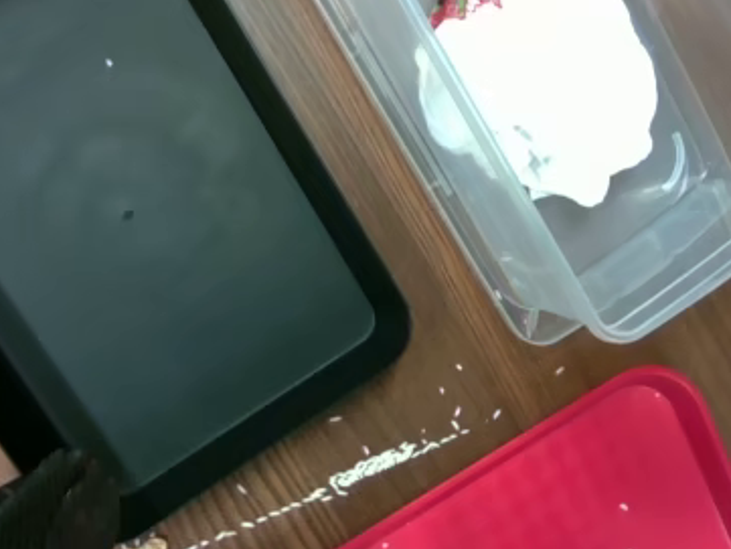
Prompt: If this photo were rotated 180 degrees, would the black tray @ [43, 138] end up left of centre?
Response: no

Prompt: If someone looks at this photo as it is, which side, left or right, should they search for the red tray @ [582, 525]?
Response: right

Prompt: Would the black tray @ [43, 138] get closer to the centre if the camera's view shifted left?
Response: yes

